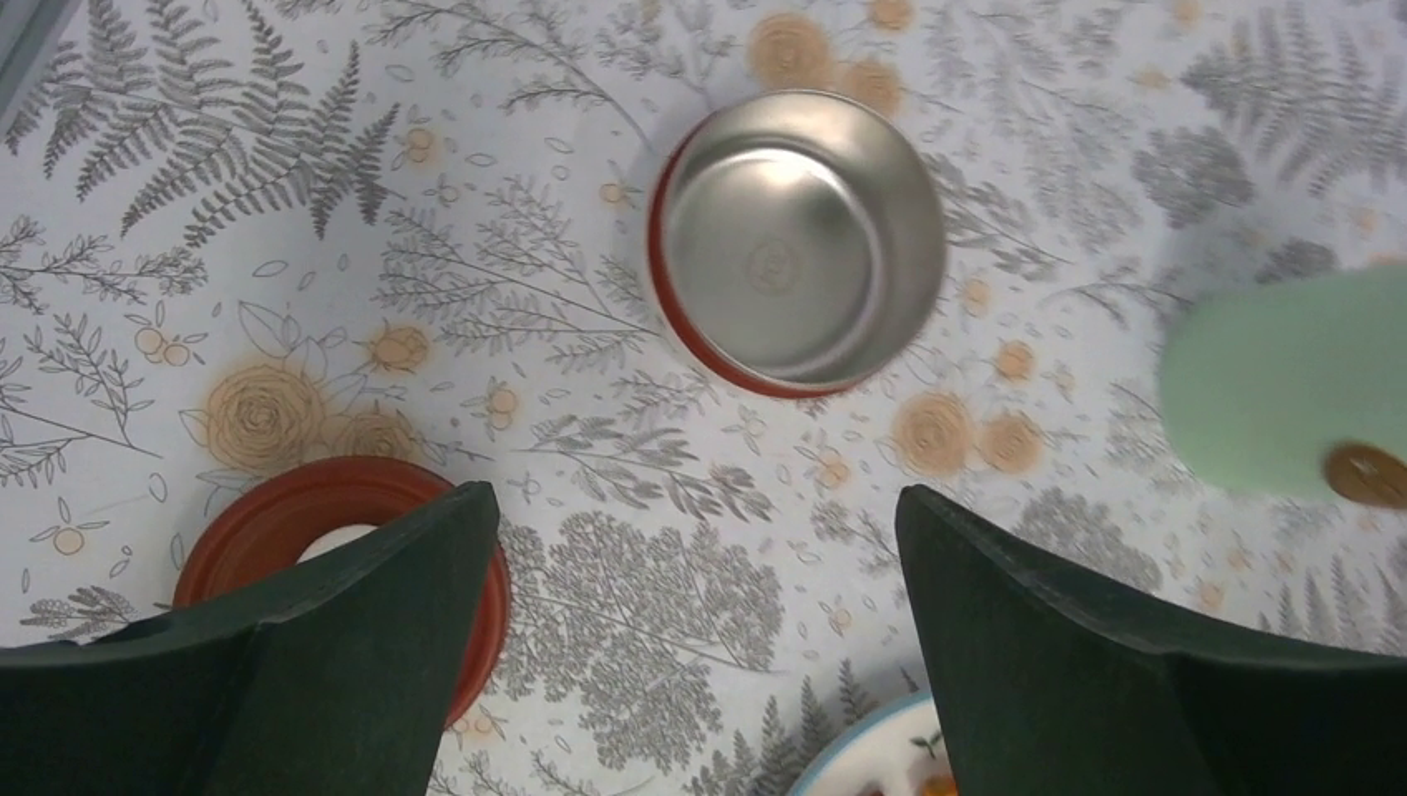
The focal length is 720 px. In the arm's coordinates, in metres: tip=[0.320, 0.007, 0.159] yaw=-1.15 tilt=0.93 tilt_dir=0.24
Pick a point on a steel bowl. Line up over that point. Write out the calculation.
Steel bowl: at (798, 241)
Spot straight below the gripper: (618, 464)
Gap right in the picture ≈ 0.076 m
Gap up in the picture ≈ 0.095 m
Picture right, in the arm's axes = (cos(yaw), sin(yaw)) = (cos(-1.15), sin(-1.15)) = (0.408, -0.913)
Picture up, in the arm's axes = (-sin(yaw), cos(yaw)) = (0.913, 0.408)
Move = gap right · picture right + gap up · picture up = 0.076 · (0.408, -0.913) + 0.095 · (0.913, 0.408) = (0.118, -0.031) m
Target = tip + move = (0.320, 0.007) + (0.118, -0.031) = (0.438, -0.024) m
Length of the move = √(0.118² + (-0.031)²) = 0.122 m
Lined up to begin with (within 0.02 m)? 0.122 ≥ 0.02, so no
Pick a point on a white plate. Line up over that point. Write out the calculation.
White plate: at (886, 755)
Spot straight below the gripper: (618, 464)
Gap right in the picture ≈ 0.118 m
Gap up in the picture ≈ -0.128 m
Picture right, in the arm's axes = (cos(yaw), sin(yaw)) = (cos(-1.15), sin(-1.15)) = (0.408, -0.913)
Picture up, in the arm's axes = (-sin(yaw), cos(yaw)) = (0.913, 0.408)
Move = gap right · picture right + gap up · picture up = 0.118 · (0.408, -0.913) + (-0.128) · (0.913, 0.408) = (-0.069, -0.160) m
Target = tip + move = (0.320, 0.007) + (-0.069, -0.160) = (0.251, -0.153) m
Length of the move = √((-0.069)² + (-0.160)²) = 0.174 m
Lined up to begin with (within 0.02 m)? 0.174 ≥ 0.02, so no
